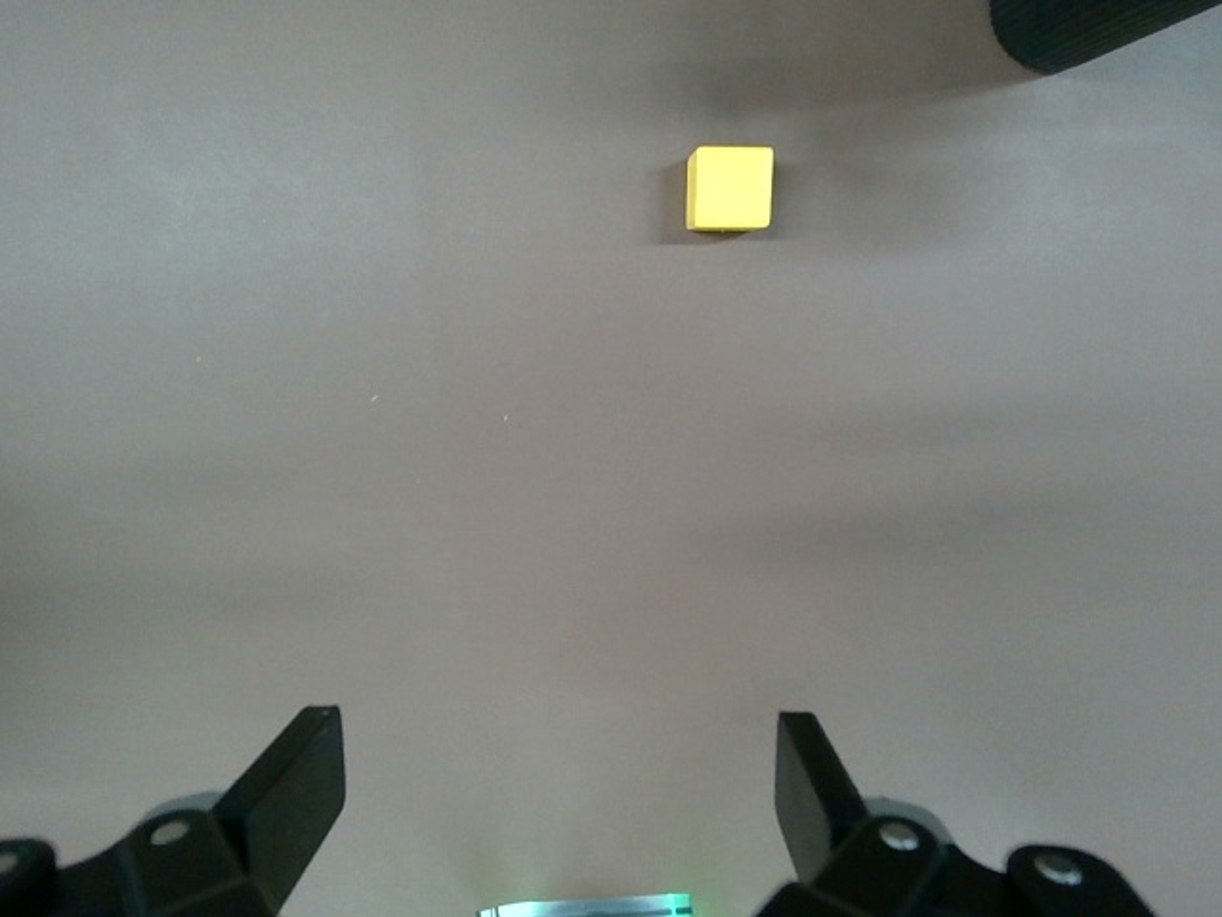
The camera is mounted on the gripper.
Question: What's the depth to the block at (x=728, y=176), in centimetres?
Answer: 47.5

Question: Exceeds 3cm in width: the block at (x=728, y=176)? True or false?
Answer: True

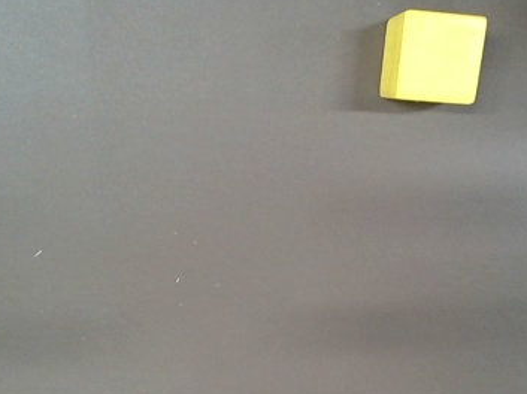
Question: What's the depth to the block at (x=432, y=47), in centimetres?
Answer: 33.6

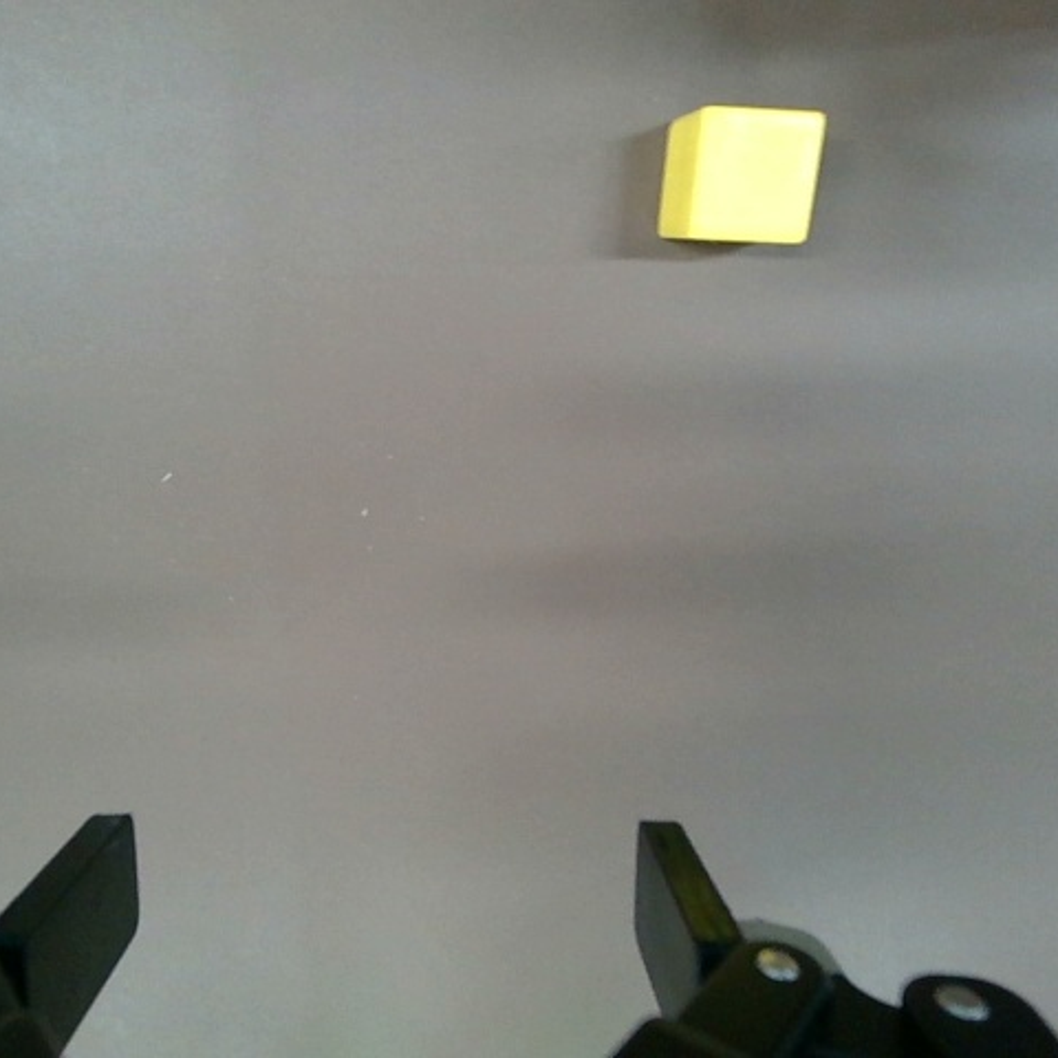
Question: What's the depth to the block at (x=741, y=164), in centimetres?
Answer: 33.7

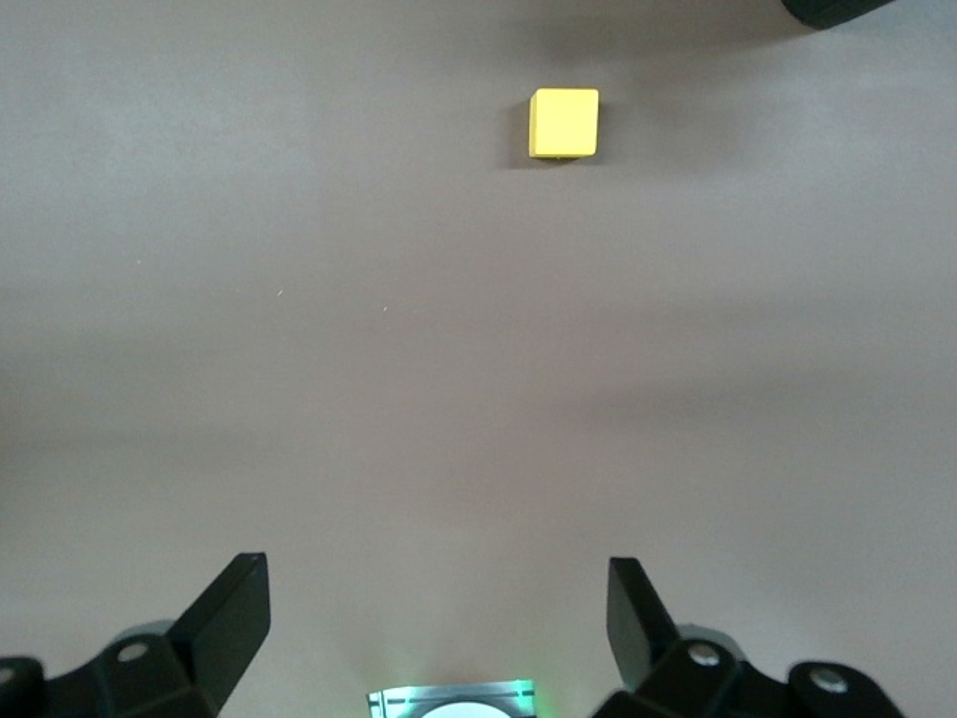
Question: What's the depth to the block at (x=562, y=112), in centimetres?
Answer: 46.1

